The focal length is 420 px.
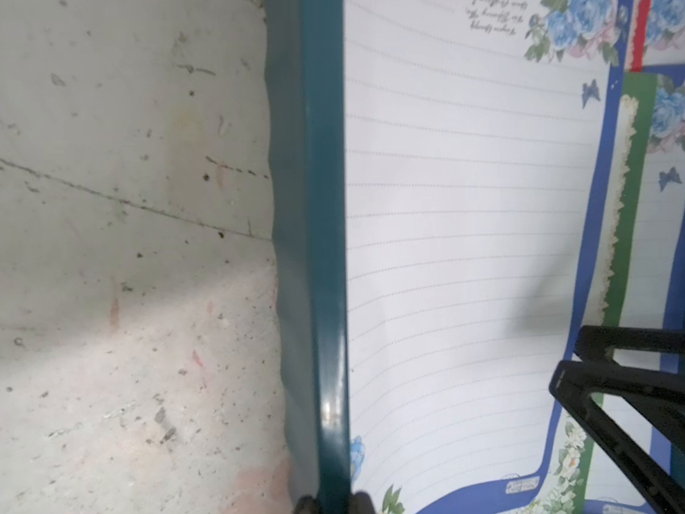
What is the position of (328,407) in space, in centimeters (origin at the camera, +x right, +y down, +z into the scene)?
(-0.3, 2.9, 8.4)

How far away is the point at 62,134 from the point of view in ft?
0.377

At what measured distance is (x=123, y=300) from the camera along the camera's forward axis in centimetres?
12.8

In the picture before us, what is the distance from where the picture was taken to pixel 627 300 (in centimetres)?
22.4

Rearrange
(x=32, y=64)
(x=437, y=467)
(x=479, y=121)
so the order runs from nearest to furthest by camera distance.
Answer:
1. (x=32, y=64)
2. (x=479, y=121)
3. (x=437, y=467)

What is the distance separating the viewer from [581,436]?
0.236 m

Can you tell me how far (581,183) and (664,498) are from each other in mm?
123

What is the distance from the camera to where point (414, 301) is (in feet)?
0.543

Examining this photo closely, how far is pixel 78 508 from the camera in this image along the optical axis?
0.427 feet

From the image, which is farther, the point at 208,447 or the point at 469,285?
the point at 469,285

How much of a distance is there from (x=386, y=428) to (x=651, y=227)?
168 millimetres

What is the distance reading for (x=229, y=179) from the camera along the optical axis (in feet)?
0.453

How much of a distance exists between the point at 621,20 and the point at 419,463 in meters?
0.201

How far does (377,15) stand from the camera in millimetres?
139

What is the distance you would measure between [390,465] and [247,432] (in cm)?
6.4

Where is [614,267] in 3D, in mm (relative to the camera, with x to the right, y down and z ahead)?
(139, 6, 217)

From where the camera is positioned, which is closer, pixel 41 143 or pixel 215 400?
pixel 41 143
